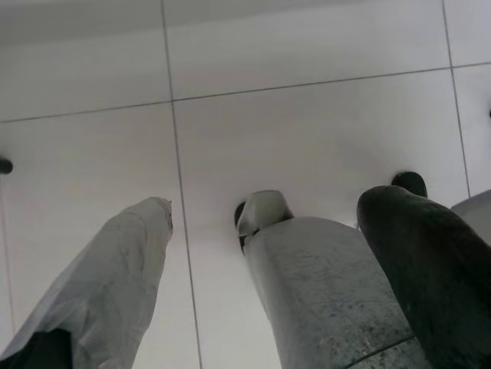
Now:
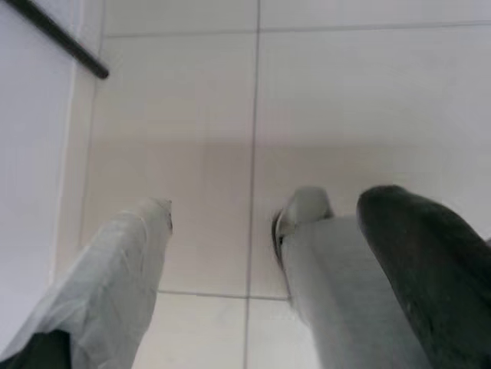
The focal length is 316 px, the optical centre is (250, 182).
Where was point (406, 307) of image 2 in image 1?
on the gripper
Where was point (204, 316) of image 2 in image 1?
out of view
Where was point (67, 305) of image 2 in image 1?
on the gripper
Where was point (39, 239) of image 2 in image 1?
out of view
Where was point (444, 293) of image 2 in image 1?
on the gripper
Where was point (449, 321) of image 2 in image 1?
on the gripper
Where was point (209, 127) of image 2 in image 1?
hidden
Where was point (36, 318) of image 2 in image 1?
on the gripper
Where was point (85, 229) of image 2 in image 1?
hidden
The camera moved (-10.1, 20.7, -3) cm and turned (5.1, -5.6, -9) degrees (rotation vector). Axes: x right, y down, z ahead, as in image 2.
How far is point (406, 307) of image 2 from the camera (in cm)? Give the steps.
In image 1: it moves with the camera, so can't triangulate
Depth by eye ~ 7.9 cm
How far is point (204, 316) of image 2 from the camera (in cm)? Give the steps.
In image 1: out of view, so can't triangulate
Depth by eye ~ 59.0 cm
